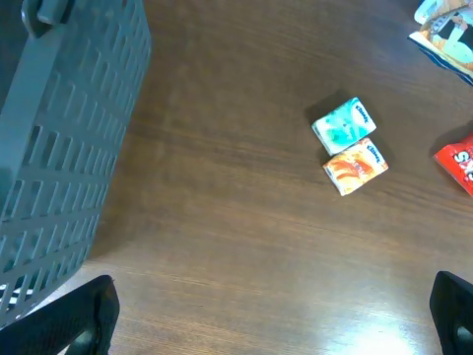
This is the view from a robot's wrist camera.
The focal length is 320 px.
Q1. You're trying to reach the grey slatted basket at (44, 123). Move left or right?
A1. Left

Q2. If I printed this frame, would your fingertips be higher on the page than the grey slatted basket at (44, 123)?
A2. No

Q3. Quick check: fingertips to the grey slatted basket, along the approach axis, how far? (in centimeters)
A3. 14.0 cm

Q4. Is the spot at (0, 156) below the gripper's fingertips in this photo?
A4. No

